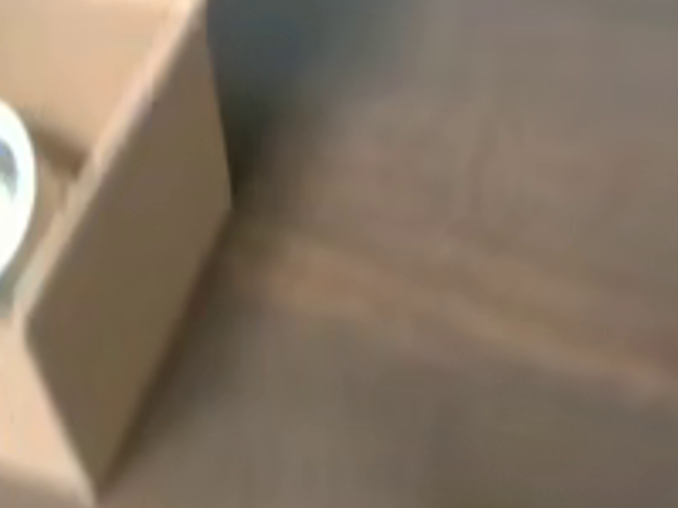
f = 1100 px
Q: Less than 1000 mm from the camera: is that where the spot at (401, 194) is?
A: yes
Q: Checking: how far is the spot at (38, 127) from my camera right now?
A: Estimated at 420 mm.
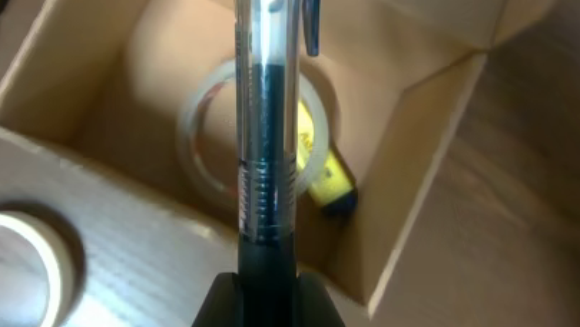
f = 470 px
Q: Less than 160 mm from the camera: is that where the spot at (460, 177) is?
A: no
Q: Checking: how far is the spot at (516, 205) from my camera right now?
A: Estimated at 323 mm.
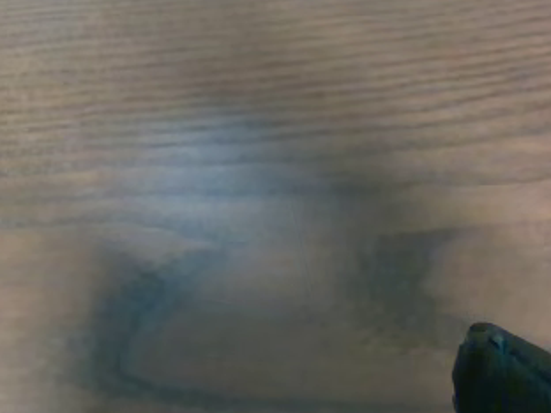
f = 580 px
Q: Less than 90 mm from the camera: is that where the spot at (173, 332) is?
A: no
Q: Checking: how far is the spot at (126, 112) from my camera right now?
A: Estimated at 206 mm.
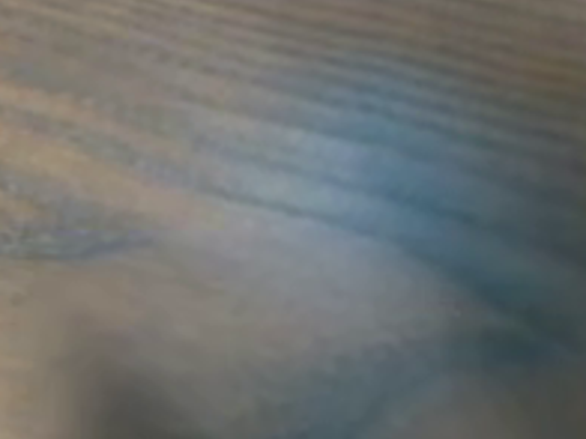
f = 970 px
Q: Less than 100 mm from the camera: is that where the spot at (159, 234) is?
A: no
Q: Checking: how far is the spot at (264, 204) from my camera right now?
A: Estimated at 198 mm.
